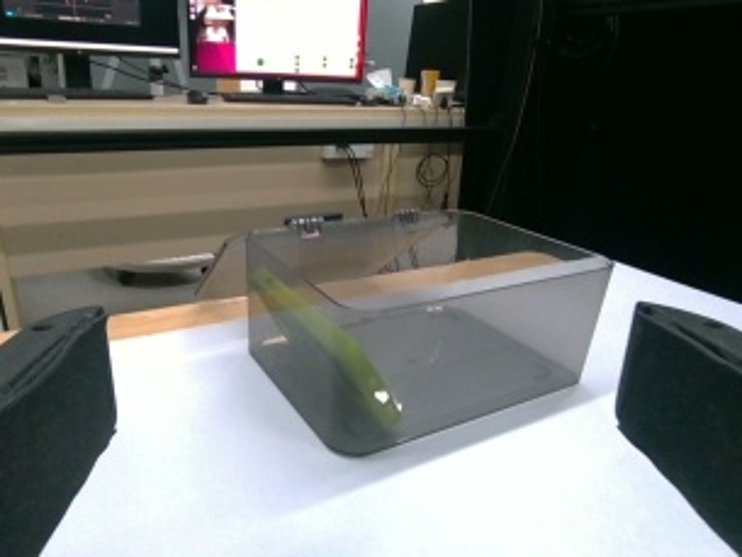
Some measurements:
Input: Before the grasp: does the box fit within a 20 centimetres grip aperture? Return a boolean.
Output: false
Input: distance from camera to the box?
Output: about 29.6 centimetres
